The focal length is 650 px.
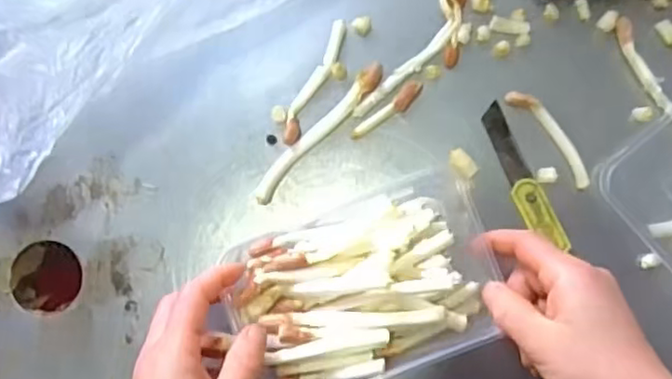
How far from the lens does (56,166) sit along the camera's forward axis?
17.98 inches

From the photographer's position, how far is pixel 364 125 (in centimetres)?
44.5

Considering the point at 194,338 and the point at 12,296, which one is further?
the point at 12,296

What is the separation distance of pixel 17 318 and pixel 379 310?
25.4 centimetres

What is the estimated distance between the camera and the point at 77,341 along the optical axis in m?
0.45

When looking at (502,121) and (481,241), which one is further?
(502,121)

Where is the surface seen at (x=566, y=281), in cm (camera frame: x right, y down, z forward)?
(12.4, 5.0, 34.6)

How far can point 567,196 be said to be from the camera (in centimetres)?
43.7

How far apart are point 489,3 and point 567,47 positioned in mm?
61

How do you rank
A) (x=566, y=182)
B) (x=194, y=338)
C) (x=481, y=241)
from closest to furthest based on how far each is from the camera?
(x=194, y=338) < (x=481, y=241) < (x=566, y=182)

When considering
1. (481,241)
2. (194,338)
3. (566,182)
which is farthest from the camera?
(566,182)

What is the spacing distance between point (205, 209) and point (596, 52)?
290 millimetres

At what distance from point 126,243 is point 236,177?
0.294 ft

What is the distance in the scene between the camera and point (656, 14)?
17.41 inches

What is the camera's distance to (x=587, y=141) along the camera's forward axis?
0.44 meters

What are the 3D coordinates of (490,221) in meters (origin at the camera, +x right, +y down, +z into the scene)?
(0.110, 0.022, 0.456)

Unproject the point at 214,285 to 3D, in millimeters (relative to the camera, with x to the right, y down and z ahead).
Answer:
(-71, 56, 376)

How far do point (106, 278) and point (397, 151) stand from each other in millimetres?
221

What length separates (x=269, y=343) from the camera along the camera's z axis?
384 mm

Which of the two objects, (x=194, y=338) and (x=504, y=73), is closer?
(x=194, y=338)

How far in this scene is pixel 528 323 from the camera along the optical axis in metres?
0.35

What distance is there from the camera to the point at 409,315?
1.296 feet

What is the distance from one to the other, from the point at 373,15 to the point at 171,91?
6.04 inches
